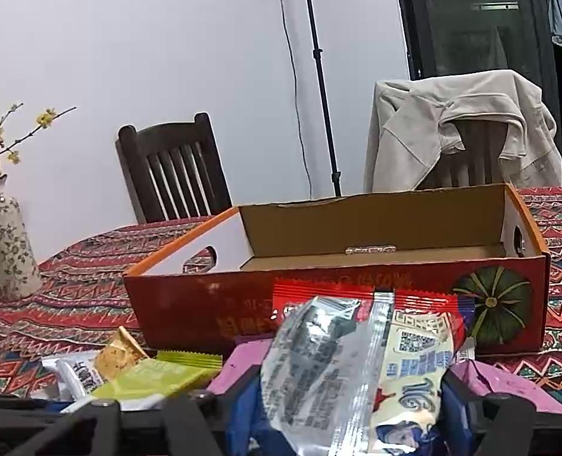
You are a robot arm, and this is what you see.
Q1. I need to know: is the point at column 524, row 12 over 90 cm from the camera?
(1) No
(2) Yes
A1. 2

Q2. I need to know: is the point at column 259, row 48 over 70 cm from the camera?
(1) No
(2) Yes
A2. 2

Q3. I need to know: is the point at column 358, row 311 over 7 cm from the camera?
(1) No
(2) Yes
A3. 2

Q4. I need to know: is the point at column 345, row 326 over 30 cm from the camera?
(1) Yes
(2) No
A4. 2

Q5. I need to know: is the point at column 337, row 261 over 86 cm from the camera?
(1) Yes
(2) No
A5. 2

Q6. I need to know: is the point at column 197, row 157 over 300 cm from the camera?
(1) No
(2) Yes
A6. 1

